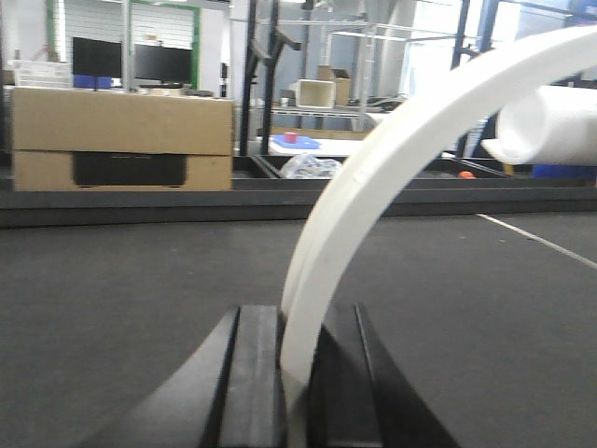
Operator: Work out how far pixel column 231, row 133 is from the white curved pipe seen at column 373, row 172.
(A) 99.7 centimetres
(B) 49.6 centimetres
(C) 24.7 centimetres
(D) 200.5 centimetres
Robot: A
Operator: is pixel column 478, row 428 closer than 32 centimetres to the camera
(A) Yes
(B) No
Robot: B
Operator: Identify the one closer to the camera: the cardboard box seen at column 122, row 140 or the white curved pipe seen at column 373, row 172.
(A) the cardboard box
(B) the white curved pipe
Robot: B
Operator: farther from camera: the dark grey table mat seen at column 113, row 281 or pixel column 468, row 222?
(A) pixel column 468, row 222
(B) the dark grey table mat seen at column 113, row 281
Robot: A
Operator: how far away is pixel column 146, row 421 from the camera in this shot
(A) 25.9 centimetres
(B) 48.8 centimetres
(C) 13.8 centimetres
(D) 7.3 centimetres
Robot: D
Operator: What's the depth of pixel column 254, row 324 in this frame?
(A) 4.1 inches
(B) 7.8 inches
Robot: A
